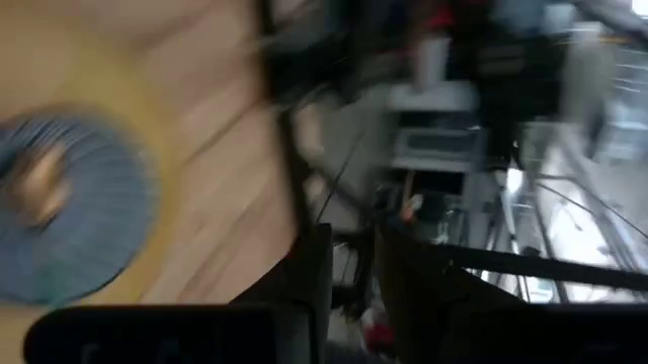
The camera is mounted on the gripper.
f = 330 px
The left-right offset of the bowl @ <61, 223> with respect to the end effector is 19.1 centimetres left.
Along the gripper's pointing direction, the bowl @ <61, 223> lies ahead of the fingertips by 10.1 centimetres.
